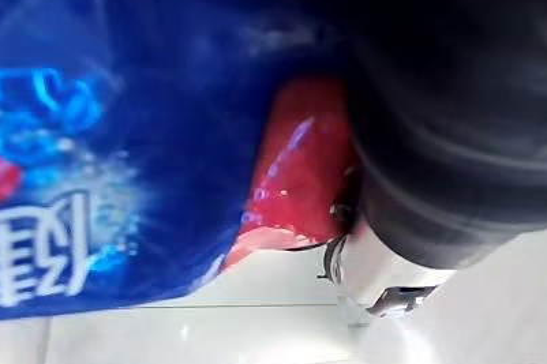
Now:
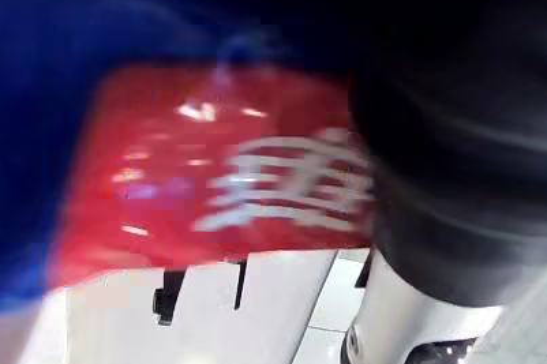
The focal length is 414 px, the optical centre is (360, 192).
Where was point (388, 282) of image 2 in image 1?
on the gripper
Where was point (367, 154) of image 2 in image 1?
on the gripper
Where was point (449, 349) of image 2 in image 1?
on the gripper
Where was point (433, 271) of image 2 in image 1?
on the gripper
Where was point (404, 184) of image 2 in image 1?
on the gripper
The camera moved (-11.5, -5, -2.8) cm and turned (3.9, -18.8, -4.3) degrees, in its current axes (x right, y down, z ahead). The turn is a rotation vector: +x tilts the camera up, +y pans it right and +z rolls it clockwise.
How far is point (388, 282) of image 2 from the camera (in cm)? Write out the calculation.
Match in image 1: it moves with the camera, so can't triangulate
Depth: about 9.8 cm
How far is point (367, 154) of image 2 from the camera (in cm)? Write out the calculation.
Match in image 1: it moves with the camera, so can't triangulate
Depth: about 7.3 cm
